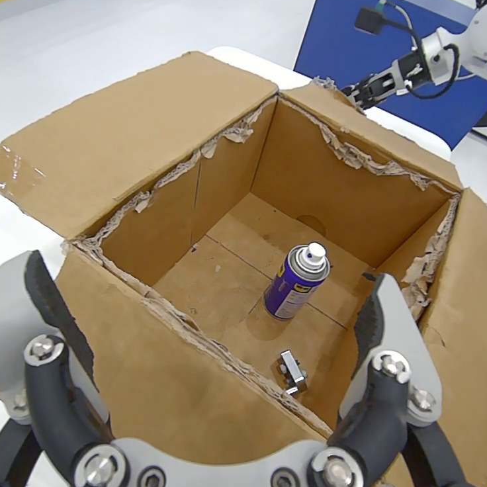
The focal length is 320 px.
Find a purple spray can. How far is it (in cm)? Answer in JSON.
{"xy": [296, 288], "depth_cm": 32.0}
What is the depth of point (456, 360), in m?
0.208
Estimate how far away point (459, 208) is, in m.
0.297
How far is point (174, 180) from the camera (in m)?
0.277
